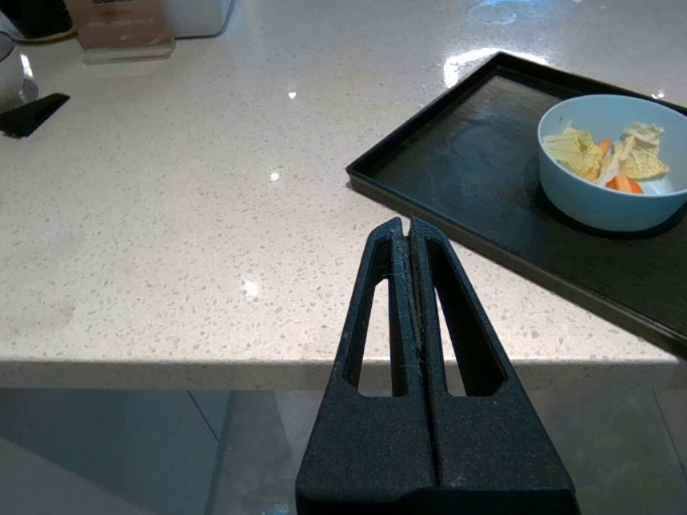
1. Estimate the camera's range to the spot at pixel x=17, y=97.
About 54.4 cm.
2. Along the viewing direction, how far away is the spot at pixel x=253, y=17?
About 69.7 cm.
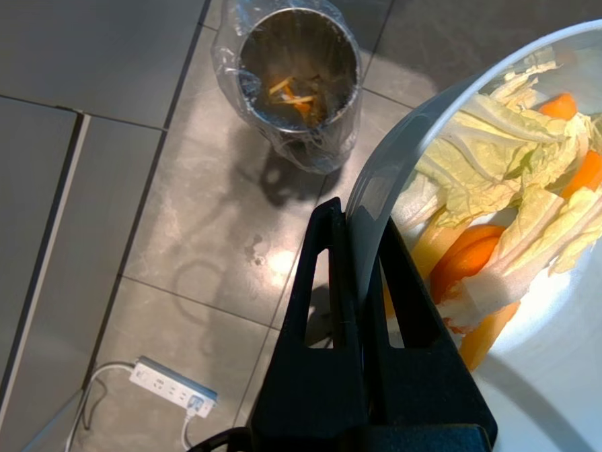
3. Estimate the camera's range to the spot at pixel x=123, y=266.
About 104.1 cm.
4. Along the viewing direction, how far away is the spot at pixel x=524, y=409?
About 16.2 cm.
